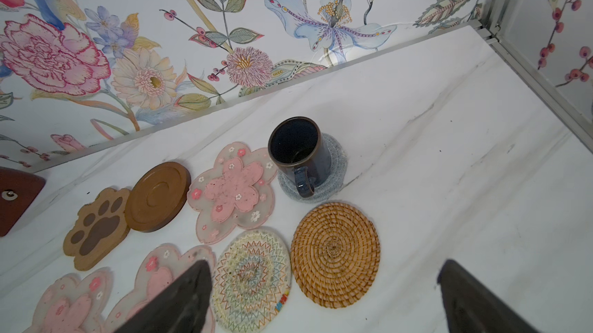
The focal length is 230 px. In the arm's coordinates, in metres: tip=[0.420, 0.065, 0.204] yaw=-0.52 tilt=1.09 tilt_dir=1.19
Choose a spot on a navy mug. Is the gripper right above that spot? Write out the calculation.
Navy mug: pixel (298, 145)
Going straight down, the gripper lands at: (364, 298)
Error right in the image ≈ -0.068 m
Error up in the image ≈ 0.164 m
Image right, in the arm's axes = (cos(yaw), sin(yaw)) = (cos(-0.52), sin(-0.52)) = (0.868, -0.497)
Image up, in the arm's axes = (-sin(yaw), cos(yaw)) = (0.497, 0.868)
Move = error right · image right + error up · image up = -0.068 · (0.868, -0.497) + 0.164 · (0.497, 0.868) = (0.022, 0.176) m
Goal = tip + move = (0.420, 0.065) + (0.022, 0.176) = (0.442, 0.241) m
Length of the move = √(0.022² + 0.176²) = 0.177 m
Lined up (within 0.02 m)? 0.177 ≥ 0.02, so no
